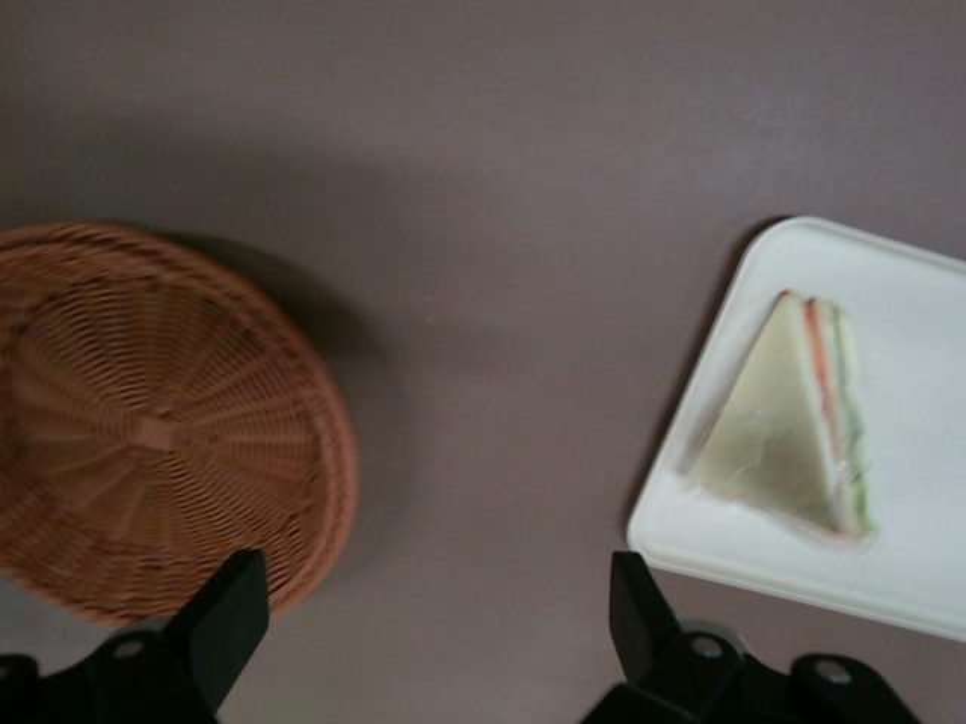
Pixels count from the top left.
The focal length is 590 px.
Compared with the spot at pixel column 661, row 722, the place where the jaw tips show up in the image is higher.
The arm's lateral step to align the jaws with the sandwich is 22.3 cm to the right.
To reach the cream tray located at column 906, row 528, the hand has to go right.
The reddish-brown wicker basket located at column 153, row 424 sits 33.3 cm from the gripper's fingertips.
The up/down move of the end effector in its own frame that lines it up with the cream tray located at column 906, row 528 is 11.1 cm down.
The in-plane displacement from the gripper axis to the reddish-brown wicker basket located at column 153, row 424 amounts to 22.2 cm to the left and 2.7 cm down.
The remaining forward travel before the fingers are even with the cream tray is 25.7 cm.
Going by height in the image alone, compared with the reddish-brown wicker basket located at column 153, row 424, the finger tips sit lower.
